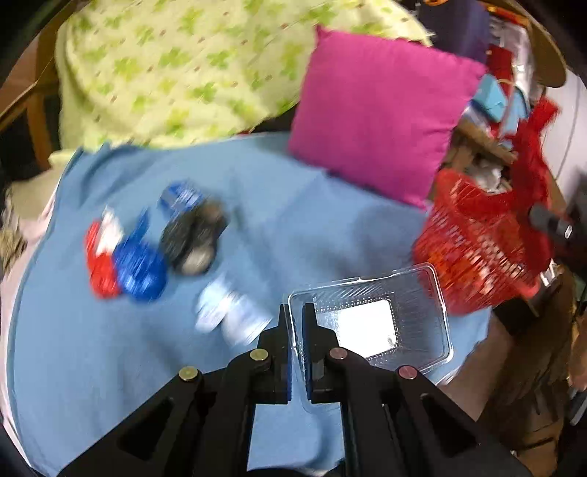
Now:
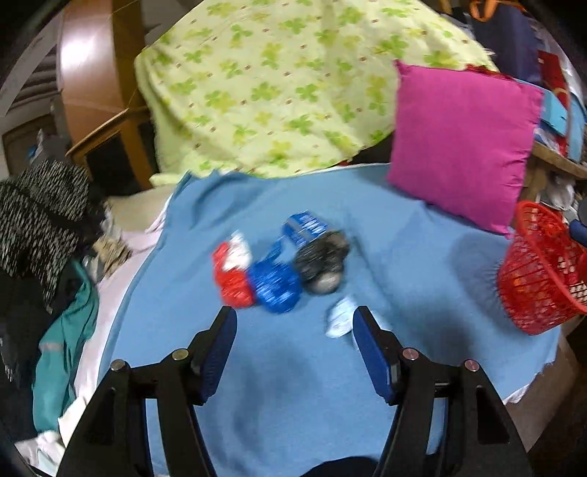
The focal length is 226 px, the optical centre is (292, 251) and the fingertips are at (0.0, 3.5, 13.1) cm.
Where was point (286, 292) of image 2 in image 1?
[146, 277]
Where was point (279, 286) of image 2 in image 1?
[137, 270]
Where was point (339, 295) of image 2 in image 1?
[210, 278]
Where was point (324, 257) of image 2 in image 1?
[191, 234]
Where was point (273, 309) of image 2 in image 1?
[137, 299]
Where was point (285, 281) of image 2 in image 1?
[144, 264]
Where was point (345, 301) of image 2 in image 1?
[215, 285]
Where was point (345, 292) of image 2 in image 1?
[217, 274]
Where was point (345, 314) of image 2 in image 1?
[212, 301]
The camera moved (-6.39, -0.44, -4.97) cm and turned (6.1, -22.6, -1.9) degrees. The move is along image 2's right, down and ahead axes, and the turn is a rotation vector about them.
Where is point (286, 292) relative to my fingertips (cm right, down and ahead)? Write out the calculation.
Match in image 1: (146, 277)
Lens distortion: too large to triangulate
Depth ≈ 31.6 cm
Right of the camera ≈ -1.0 cm
Down from the camera ≈ 5.7 cm
Offset = (right, down, depth) - fingertips = (-1.0, 5.7, 31.6) - (0.0, 3.5, 13.1) = (-1.0, 2.2, 18.5) cm
Between the fingers? no
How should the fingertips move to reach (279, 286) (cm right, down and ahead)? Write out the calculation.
Match in image 1: (137, 270)
Lens distortion: too large to triangulate
Depth ≈ 31.6 cm
Right of the camera ≈ -2.0 cm
Down from the camera ≈ 4.9 cm
Offset = (right, down, depth) - fingertips = (-2.0, 4.9, 31.6) - (0.0, 3.5, 13.1) = (-2.0, 1.4, 18.5) cm
Between the fingers? no
